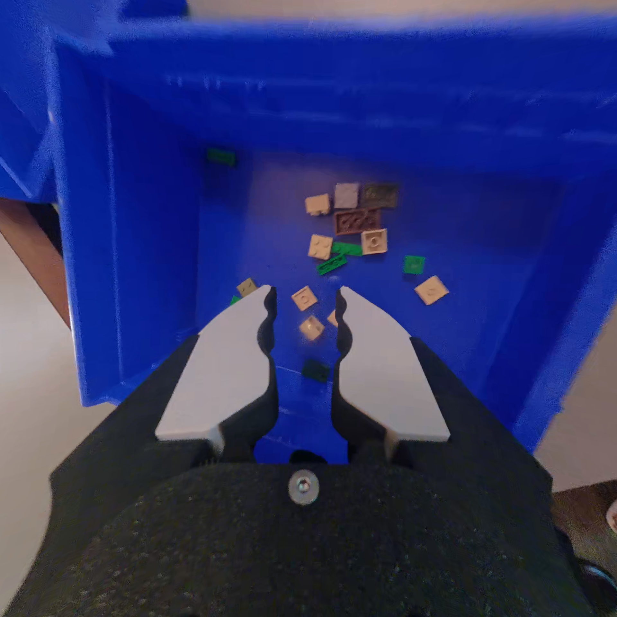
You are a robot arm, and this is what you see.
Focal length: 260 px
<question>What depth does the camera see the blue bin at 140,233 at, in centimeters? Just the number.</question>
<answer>18.6</answer>
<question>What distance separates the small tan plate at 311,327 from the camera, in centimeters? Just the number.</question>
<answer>21.3</answer>
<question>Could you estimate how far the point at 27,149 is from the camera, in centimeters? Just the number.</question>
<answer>23.8</answer>
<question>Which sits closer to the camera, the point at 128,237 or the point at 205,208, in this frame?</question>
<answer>point at 128,237</answer>
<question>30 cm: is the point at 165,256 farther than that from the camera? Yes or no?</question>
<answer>No</answer>
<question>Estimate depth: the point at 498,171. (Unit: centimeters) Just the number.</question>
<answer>16.5</answer>
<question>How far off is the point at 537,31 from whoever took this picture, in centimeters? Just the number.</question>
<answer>7.8</answer>
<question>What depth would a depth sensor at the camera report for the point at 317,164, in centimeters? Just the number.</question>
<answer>19.6</answer>
